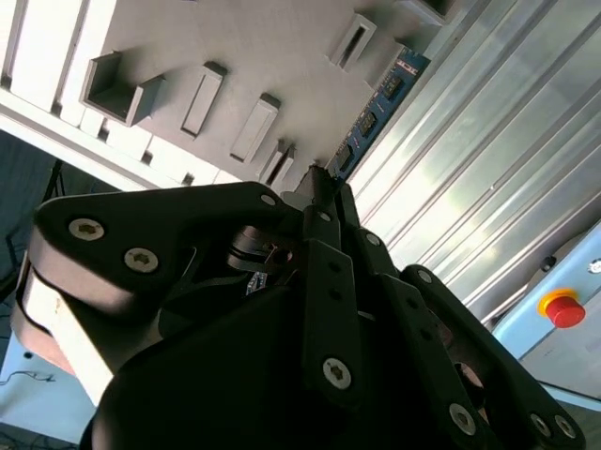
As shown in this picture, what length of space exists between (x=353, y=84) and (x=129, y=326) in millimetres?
258

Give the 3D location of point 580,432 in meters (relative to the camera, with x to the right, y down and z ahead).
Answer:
(0.066, 0.050, 0.087)

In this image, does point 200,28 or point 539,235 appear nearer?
point 200,28

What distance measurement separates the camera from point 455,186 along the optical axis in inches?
13.14

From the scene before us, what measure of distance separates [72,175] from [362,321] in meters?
1.351

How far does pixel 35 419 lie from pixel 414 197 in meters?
2.119

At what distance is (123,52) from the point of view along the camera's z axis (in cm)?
27.5

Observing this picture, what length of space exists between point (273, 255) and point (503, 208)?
1.004 feet

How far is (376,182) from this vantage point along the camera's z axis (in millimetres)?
333

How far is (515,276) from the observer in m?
0.384

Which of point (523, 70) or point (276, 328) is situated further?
point (523, 70)

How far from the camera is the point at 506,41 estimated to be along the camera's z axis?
0.896 ft

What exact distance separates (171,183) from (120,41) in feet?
0.392

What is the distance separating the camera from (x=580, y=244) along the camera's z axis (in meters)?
0.322

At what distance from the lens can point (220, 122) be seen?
0.301m

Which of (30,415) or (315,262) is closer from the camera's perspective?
(315,262)

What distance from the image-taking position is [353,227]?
13.8cm

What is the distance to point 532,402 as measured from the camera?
8.9 centimetres

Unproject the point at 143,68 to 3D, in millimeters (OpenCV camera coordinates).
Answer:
(-119, -117, 281)

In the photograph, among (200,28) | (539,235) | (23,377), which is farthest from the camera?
(23,377)

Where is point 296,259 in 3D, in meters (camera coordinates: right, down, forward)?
(-0.001, 0.010, 0.104)

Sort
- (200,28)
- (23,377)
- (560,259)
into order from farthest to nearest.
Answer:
1. (23,377)
2. (560,259)
3. (200,28)

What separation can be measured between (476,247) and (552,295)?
0.078 meters
